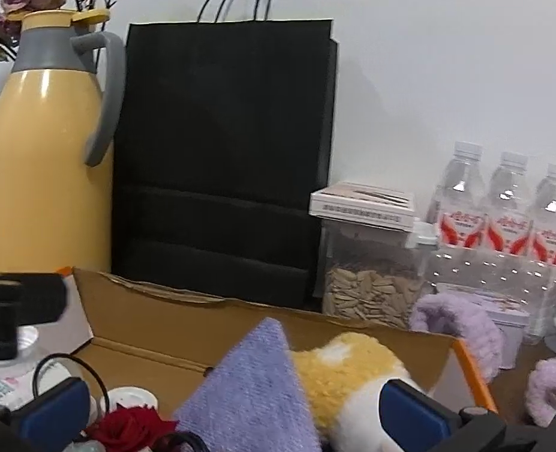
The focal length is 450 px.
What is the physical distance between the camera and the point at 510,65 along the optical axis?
18.98 inches

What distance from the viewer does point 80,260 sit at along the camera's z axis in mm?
395

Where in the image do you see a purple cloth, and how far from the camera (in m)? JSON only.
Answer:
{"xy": [256, 414], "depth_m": 0.199}

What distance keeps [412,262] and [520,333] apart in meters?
0.143

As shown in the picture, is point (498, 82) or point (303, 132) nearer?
point (303, 132)

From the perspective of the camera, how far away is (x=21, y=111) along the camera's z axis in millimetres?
351

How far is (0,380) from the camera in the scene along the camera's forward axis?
0.196m

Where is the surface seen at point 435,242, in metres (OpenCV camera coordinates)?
(0.153, 0.013, 0.417)

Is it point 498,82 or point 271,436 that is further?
point 498,82

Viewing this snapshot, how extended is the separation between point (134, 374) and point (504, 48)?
1.806 ft

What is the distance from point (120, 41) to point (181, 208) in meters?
0.201

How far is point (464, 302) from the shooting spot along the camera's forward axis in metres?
0.362

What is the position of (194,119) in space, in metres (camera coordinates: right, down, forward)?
(-0.091, -0.119, 0.480)

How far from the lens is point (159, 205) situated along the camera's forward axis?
0.497 m

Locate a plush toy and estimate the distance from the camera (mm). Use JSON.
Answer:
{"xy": [349, 378], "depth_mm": 217}

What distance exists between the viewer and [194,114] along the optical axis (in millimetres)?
479

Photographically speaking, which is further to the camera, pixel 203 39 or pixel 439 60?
pixel 439 60

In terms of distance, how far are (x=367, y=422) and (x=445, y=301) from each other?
0.678 ft

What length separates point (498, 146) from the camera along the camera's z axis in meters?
0.503
